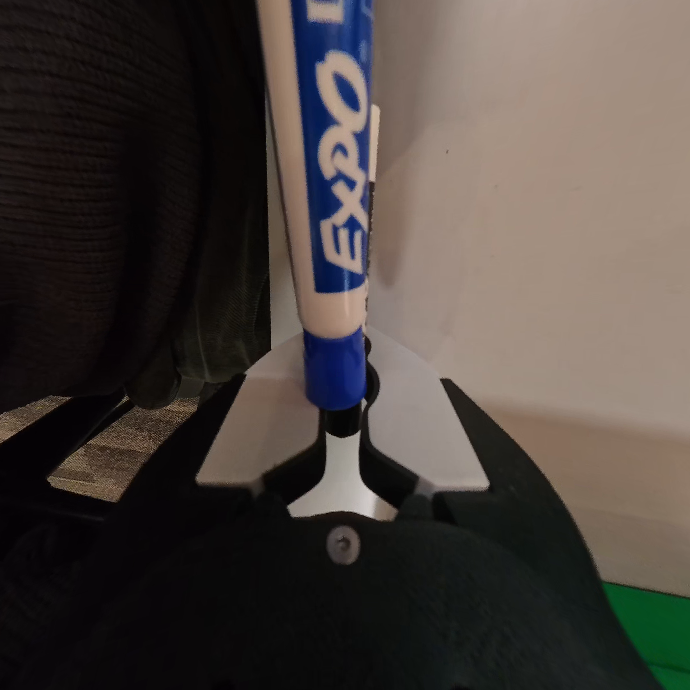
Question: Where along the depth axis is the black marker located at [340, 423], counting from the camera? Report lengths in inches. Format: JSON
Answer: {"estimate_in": 3.9}

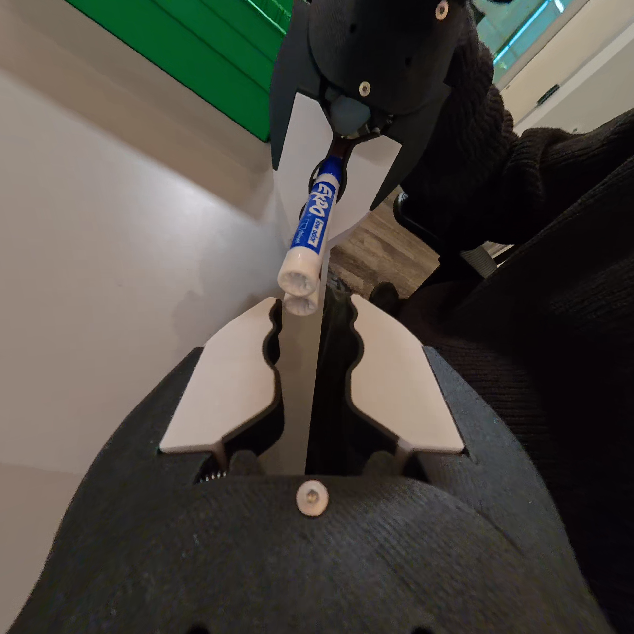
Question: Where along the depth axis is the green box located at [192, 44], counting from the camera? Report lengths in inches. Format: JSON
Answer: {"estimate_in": 10.4}

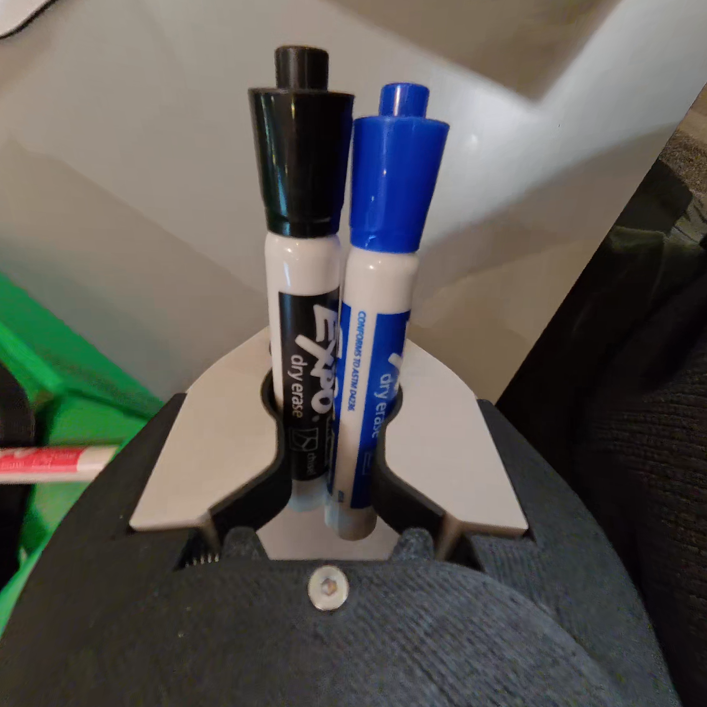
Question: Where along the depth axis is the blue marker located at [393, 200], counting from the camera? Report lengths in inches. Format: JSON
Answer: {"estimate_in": 2.5}

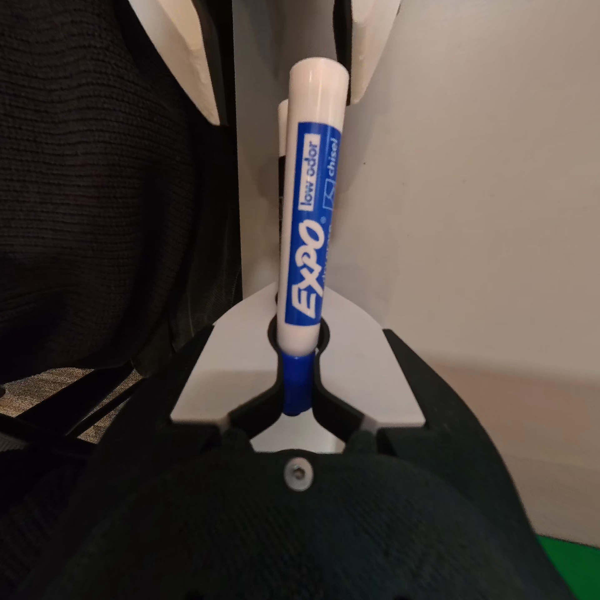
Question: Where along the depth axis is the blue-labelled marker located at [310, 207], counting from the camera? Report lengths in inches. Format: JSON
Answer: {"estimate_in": 3.2}

